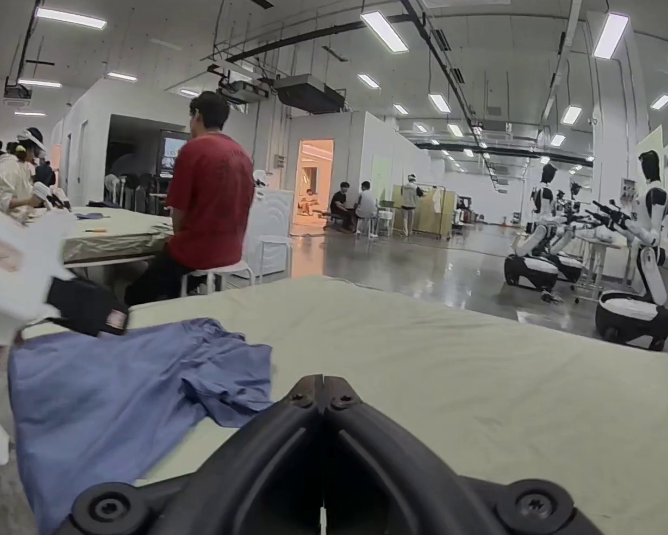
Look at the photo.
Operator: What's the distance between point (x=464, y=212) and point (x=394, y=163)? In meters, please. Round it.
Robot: 2.3 metres
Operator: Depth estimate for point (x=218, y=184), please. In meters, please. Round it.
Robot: 1.2 metres
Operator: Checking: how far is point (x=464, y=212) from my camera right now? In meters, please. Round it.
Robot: 7.4 metres
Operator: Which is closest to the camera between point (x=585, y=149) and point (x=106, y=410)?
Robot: point (x=106, y=410)
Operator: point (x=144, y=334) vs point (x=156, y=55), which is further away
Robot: point (x=156, y=55)
